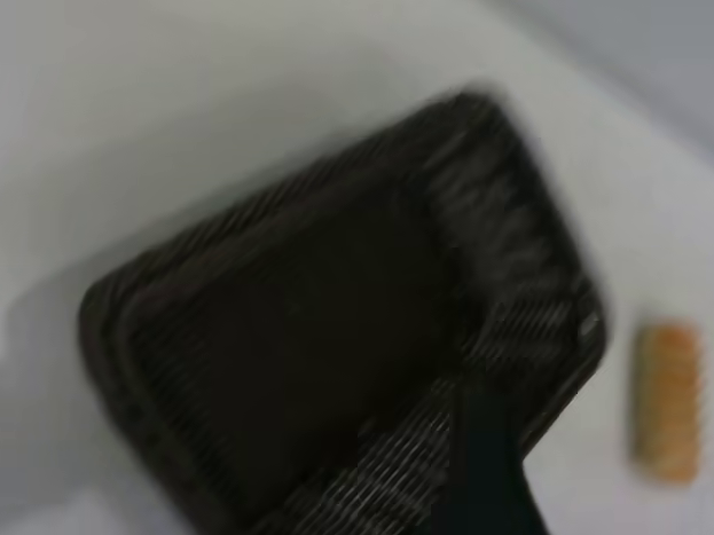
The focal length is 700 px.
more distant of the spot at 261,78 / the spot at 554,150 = The spot at 554,150
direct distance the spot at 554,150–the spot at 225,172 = 32 centimeters
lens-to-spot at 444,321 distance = 50 centimeters
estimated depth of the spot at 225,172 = 43 centimeters
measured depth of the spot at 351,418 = 43 centimeters
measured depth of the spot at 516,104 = 60 centimeters
